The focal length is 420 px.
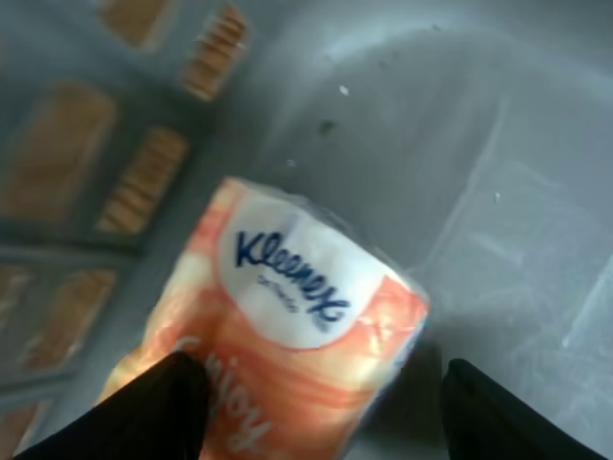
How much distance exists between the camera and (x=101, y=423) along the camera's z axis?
0.06 m

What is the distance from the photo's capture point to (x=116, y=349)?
0.11m

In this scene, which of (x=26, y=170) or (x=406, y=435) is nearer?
(x=26, y=170)

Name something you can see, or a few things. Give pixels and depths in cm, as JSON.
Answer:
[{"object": "tissue pack", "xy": [293, 294], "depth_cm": 8.2}, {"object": "basket", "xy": [575, 192], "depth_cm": 9.6}]

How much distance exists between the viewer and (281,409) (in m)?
0.08

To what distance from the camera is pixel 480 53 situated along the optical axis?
0.333ft

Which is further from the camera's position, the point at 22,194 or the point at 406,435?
the point at 406,435

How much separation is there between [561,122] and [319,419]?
0.09m

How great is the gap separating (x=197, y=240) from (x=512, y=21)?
0.294 ft

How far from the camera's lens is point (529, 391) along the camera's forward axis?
96mm

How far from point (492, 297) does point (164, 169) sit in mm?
85

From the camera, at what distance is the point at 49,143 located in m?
0.07

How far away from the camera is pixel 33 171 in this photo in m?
0.07

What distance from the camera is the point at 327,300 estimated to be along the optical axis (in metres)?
0.08

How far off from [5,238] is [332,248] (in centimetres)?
5.9

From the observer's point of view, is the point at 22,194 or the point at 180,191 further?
the point at 180,191

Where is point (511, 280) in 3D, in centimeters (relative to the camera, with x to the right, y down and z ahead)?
(5.0, 1.2, 9.8)

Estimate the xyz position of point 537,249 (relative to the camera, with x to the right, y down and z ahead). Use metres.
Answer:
(0.055, 0.005, 0.097)
